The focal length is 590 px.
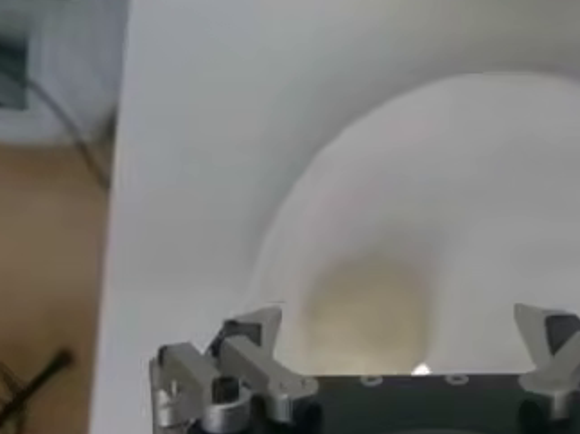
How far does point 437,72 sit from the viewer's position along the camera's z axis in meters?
0.36

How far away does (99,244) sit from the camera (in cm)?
112.7

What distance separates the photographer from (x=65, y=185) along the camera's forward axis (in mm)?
1127

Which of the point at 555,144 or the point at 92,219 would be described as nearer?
the point at 555,144

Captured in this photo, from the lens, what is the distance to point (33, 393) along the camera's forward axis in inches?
43.67

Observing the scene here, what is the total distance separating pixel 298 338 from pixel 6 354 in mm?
960

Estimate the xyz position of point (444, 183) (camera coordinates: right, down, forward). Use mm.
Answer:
(95, -20, 353)

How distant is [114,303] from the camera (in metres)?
0.39

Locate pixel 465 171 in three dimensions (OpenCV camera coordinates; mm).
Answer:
(108, -28, 350)

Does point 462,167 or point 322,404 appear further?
point 462,167

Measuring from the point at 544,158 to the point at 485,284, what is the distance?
8.6 centimetres

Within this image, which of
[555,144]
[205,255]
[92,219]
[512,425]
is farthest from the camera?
[92,219]

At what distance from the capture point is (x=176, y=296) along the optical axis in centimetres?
38.1

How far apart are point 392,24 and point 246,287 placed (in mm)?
187

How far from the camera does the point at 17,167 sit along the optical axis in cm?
113.2

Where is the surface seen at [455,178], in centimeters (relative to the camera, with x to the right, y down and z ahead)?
(10.1, -2.3, 35.1)

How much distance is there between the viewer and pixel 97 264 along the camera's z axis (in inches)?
44.56

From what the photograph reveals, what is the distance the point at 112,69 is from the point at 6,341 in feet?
1.88

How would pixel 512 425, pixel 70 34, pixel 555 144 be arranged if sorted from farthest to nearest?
pixel 70 34
pixel 555 144
pixel 512 425

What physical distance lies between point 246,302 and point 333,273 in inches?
2.12

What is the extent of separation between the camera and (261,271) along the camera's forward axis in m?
0.36

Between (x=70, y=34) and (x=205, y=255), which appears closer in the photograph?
(x=205, y=255)

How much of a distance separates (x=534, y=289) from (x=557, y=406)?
0.23 m
